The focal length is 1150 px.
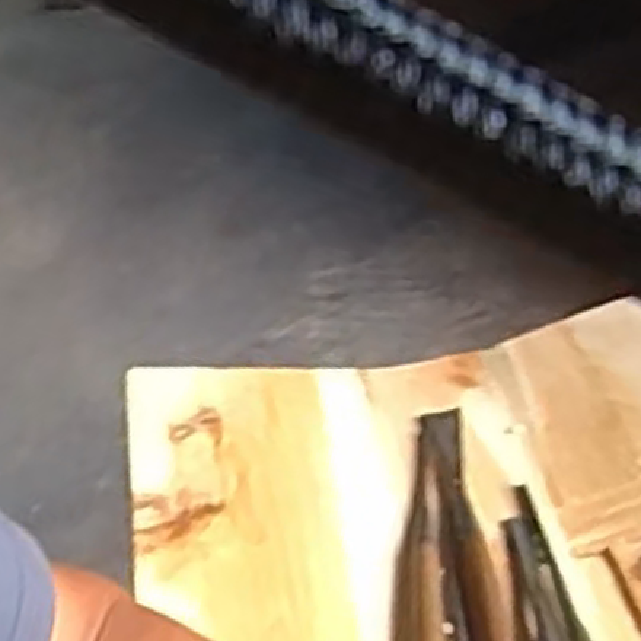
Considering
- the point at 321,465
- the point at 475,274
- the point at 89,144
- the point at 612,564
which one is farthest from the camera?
the point at 89,144

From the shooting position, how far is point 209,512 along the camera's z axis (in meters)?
0.564

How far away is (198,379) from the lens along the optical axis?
645 mm

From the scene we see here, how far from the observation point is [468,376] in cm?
64.9

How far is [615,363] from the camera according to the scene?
2.028 feet

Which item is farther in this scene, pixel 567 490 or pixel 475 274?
pixel 475 274

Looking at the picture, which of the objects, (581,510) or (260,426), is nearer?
(581,510)

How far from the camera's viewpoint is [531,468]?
22.98 inches

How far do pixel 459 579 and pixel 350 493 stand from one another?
81 mm

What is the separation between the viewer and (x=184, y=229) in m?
1.843

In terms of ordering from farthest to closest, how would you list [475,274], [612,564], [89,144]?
[89,144]
[475,274]
[612,564]

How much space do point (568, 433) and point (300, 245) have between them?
1183mm

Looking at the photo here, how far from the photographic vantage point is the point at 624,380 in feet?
1.992

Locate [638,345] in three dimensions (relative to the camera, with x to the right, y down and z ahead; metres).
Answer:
(0.175, 0.014, 0.619)

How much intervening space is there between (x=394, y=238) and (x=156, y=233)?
39.3 centimetres

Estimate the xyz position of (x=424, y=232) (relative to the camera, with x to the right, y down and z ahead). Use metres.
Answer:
(0.155, -0.131, 1.700)

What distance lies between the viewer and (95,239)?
1.853 m

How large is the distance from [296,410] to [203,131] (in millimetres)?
1430

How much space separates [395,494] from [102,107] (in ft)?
5.485

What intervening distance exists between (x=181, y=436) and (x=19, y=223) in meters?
1.350

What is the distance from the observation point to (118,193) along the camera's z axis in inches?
76.32

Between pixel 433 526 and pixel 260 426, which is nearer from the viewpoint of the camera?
pixel 433 526

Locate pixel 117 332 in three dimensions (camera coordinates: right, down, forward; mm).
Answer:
(-274, 16, 1593)
